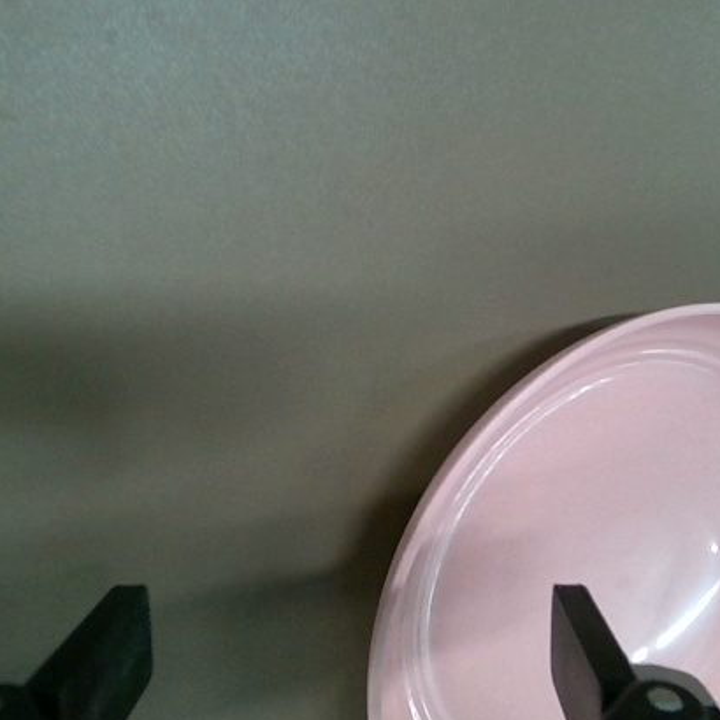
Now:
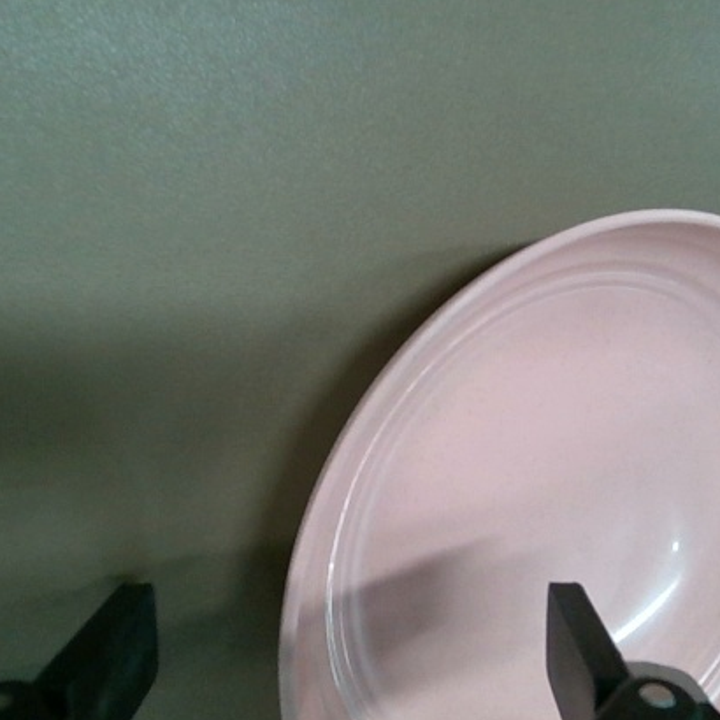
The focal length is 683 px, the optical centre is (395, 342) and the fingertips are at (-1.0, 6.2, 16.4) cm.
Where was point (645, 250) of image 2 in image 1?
[686, 331]
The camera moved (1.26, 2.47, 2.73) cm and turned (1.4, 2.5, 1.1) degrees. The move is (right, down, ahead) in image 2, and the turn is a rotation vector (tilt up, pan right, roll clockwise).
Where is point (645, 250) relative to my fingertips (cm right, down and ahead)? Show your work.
Match in image 1: (686, 331)
Lens distortion: small
With the camera's turn undone = (686, 331) rotated by (-1.4, -2.5, -1.1) degrees = (651, 343)
Shift in y = 343 - 250 = 93 px
Pixels from centre = 343 - 342 = 1 px
Depth = (focal length · move down - pixels from centre · move ahead) / shift = (683 · 2.47 - 1 · 2.73) / 93 = (1687.01 - 2.73) / 93 = 1684.28 / 93 = 18.1 cm
Right of the camera = (x - centre x) · depth / focal length = (645 - 395) · 18.1 / 683 = 6.6 cm
Down from the camera = (y - centre y) · depth / focal length = (250 - 342) · 18.1 / 683 = -2.4 cm
From the fingertips = (right, down, depth) - fingertips = (6.6, -2.4, 18.1) - (-1.0, 6.2, 16.4) = (7.6, -8.6, 1.7) cm
Is that point where the fingertips would close? no
